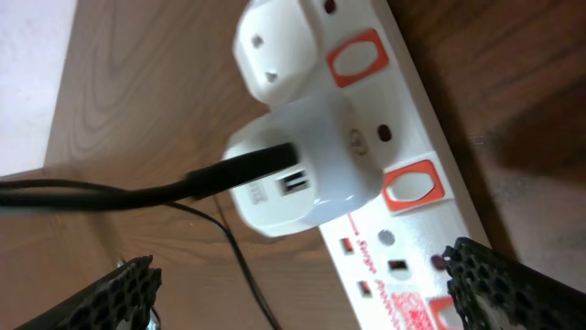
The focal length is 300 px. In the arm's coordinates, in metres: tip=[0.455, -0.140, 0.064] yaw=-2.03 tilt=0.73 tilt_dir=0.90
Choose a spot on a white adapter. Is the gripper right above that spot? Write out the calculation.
White adapter: at (293, 174)
Where the gripper would land: (363, 220)
Offset right in the image ≈ -0.012 m
Offset up in the image ≈ 0.026 m
Image right, in the arm's axes = (cos(yaw), sin(yaw)) = (cos(-2.03), sin(-2.03)) = (-0.443, -0.896)
Image up, in the arm's axes = (-sin(yaw), cos(yaw)) = (0.896, -0.443)
Move = offset right * image right + offset up * image up = -0.012 * (-0.443, -0.896) + 0.026 * (0.896, -0.443) = (0.029, -0.001) m
Target = tip + move = (0.455, -0.140) + (0.029, -0.001) = (0.484, -0.141) m
Length of the move = sqrt(0.029^2 + (-0.001)^2) = 0.029 m
Lined up (within 0.02 m)? 0.029 >= 0.02, so no
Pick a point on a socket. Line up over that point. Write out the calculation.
Socket: at (430, 239)
Where the gripper would land: (363, 220)
Offset right in the image ≈ 0.027 m
Offset up in the image ≈ -0.001 m
Image right, in the arm's axes = (cos(yaw), sin(yaw)) = (cos(-2.03), sin(-2.03)) = (-0.443, -0.896)
Image up, in the arm's axes = (-sin(yaw), cos(yaw)) = (0.896, -0.443)
Move = offset right * image right + offset up * image up = 0.027 * (-0.443, -0.896) + (-0.001) * (0.896, -0.443) = (-0.013, -0.024) m
Target = tip + move = (0.455, -0.140) + (-0.013, -0.024) = (0.442, -0.164) m
Length of the move = sqrt((-0.013)^2 + (-0.024)^2) = 0.027 m
Lined up to begin with (within 0.02 m)? 0.027 >= 0.02, so no
